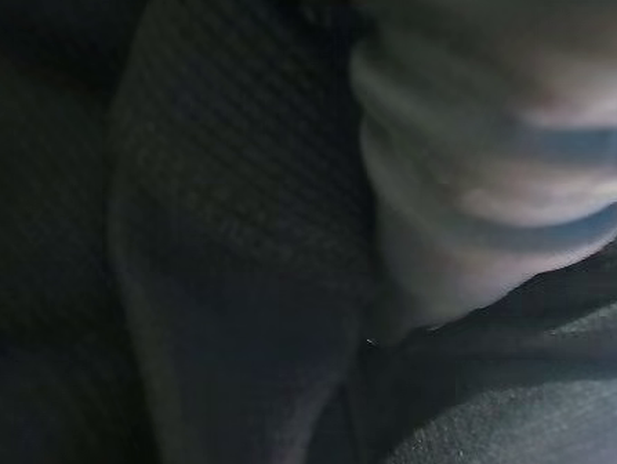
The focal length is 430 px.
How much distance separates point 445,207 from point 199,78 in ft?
0.127

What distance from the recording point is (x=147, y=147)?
65 mm

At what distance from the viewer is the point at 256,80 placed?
0.063 meters

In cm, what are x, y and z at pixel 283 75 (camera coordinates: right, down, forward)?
(-0.3, -2.2, 6.3)

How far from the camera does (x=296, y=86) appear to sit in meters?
0.064

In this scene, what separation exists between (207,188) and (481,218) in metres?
0.039

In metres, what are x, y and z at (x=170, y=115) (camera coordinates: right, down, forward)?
(-0.020, -0.017, 0.064)

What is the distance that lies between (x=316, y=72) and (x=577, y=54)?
3.2cm

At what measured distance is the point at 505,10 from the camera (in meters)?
0.044

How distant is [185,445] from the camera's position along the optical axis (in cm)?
6.4

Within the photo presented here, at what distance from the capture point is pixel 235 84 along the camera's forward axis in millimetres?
63

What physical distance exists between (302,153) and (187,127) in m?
0.017

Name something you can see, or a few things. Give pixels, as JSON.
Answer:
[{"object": "dark cloth", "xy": [225, 278]}]

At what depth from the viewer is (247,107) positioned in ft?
0.209

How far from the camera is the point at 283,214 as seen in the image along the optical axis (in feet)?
0.210
